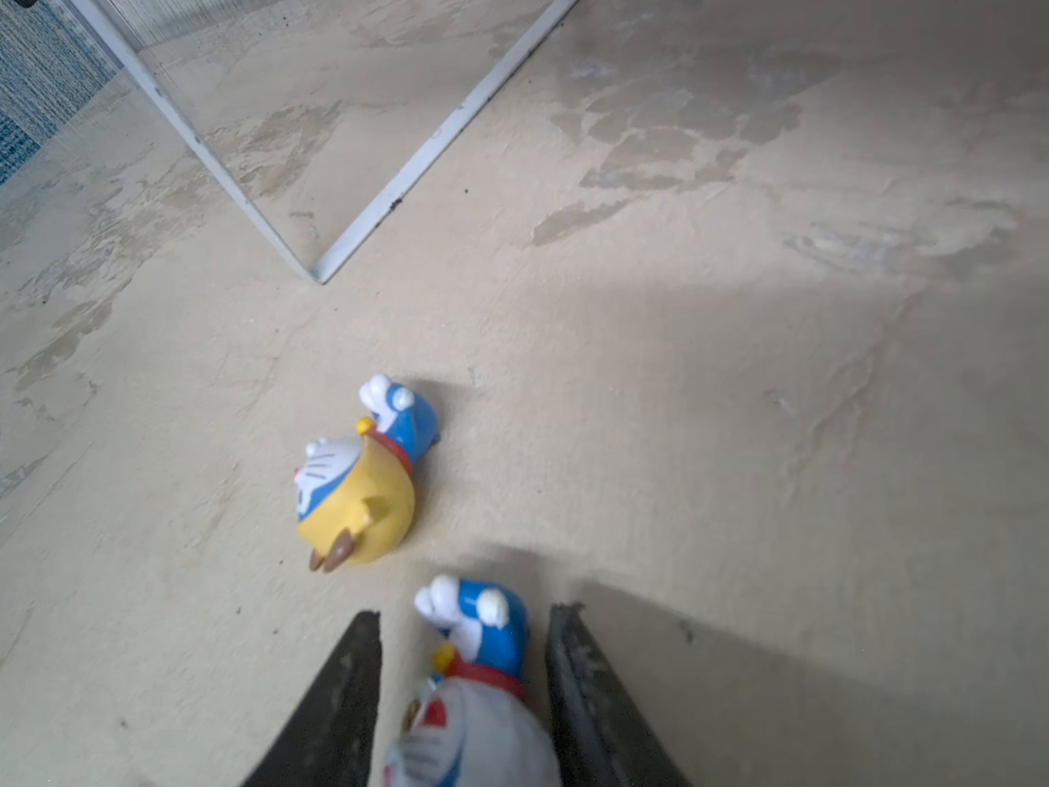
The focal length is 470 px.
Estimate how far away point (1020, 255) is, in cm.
10.8
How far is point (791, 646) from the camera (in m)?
0.087
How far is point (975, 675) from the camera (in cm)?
7.7
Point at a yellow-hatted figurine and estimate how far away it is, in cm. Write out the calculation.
Location: (353, 479)
Edge pixels: (328, 571), (392, 381)
Apparent size = √((392 - 328)² + (571 - 381)²) = 200 px
Physical size ≈ 4.6 cm
Depth = focal length × physical size / apparent size = 470 × 4.6 / 200 = 10.8 cm
